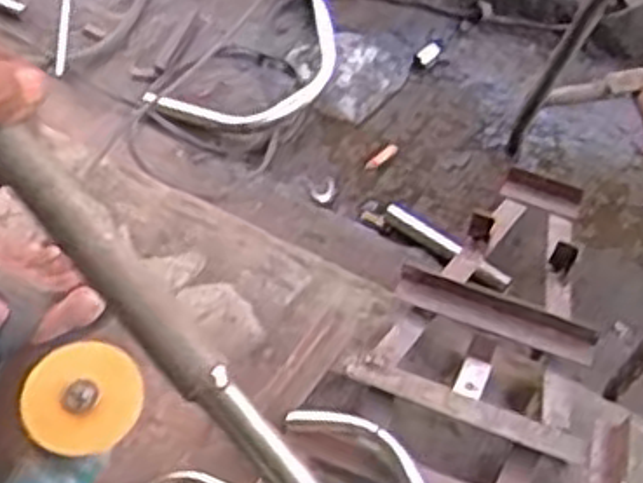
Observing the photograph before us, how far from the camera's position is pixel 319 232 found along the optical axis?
46.52 inches

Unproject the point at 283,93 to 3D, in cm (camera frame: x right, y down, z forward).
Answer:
(-4.7, -18.3, 127.5)

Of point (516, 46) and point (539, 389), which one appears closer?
point (539, 389)

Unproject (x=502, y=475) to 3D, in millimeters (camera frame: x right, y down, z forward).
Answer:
(165, 212, 934)

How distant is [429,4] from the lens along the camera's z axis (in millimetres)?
1318

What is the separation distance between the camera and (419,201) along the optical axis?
1201mm

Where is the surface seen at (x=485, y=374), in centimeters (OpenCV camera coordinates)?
(15.2, 12.3, 95.6)

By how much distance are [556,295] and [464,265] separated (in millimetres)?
103

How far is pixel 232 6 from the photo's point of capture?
4.365 feet

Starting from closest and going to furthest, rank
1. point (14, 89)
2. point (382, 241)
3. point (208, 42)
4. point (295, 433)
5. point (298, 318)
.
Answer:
point (14, 89), point (295, 433), point (298, 318), point (382, 241), point (208, 42)

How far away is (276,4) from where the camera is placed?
1305mm

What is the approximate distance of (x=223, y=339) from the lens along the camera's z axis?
39.48 inches

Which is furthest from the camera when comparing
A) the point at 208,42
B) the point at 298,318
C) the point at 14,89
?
the point at 208,42

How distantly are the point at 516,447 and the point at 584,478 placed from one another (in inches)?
2.88

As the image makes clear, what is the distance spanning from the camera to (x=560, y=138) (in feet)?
4.07

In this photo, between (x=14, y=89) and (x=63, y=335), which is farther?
(x=63, y=335)

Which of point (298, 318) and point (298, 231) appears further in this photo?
point (298, 231)

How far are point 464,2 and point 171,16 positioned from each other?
37.5 cm

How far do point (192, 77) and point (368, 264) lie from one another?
348 mm

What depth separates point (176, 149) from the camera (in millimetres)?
1234

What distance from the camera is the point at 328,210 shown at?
47.50 inches

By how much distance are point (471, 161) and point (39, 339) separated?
1.757 ft

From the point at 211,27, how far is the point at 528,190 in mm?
470
